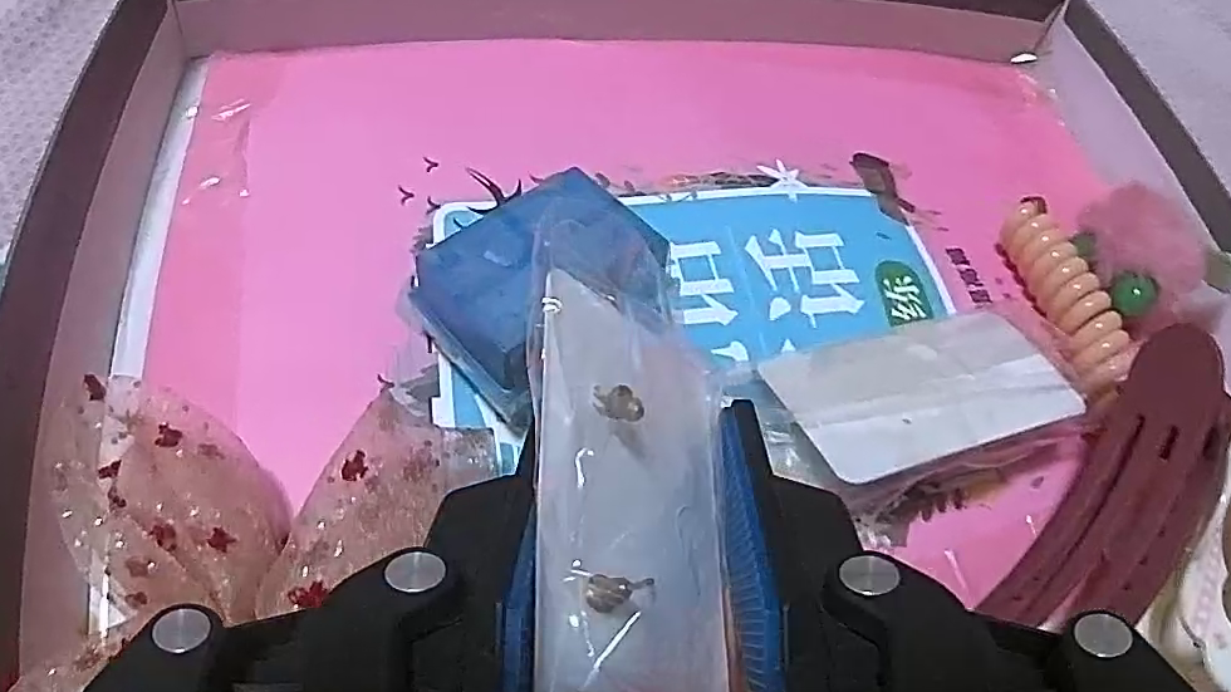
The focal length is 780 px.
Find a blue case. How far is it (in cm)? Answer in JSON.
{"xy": [506, 273], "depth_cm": 14.1}
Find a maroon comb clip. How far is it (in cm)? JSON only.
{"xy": [1134, 486], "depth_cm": 13.3}
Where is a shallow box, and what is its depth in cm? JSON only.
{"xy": [54, 197], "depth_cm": 12.5}
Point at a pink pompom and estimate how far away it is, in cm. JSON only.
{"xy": [1147, 229], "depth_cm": 18.0}
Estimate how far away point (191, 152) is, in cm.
17.5
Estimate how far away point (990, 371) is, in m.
0.157
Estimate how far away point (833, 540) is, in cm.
8.6
